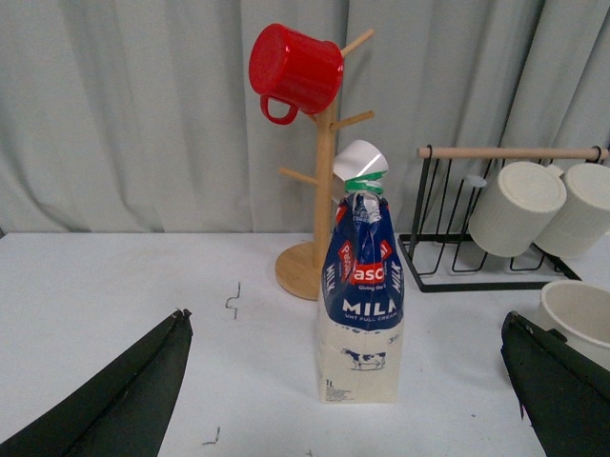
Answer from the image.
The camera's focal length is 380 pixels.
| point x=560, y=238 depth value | 46.2 cm. |
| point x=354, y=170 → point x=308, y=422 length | 28.3 cm. |
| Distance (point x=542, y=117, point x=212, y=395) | 54.4 cm. |
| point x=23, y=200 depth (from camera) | 57.3 cm. |
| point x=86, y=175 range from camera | 54.6 cm. |
